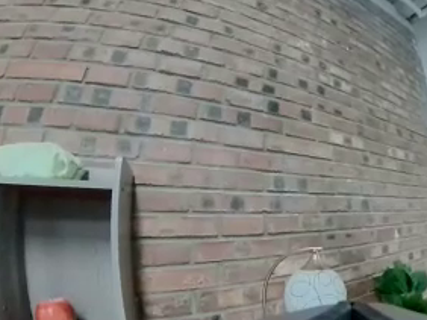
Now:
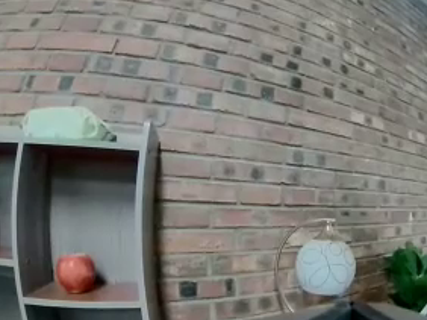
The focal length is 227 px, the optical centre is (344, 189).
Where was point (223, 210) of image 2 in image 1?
[204, 243]
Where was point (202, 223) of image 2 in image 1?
[182, 259]
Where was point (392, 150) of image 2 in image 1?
[373, 169]
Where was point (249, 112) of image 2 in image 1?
[225, 140]
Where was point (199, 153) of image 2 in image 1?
[175, 186]
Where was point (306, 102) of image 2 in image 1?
[284, 126]
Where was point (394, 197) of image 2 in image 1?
[378, 216]
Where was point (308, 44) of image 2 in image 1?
[283, 67]
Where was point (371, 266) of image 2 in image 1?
[361, 287]
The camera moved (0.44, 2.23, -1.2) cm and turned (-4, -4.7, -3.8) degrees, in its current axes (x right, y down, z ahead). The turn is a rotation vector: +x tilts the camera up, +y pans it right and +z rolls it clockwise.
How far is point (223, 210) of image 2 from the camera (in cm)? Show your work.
In image 1: (204, 243)
Lens distortion: too large to triangulate
Depth by eye: about 52.7 cm
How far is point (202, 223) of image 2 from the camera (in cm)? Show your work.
In image 1: (182, 259)
Lens distortion: too large to triangulate
Depth by eye: about 49.5 cm
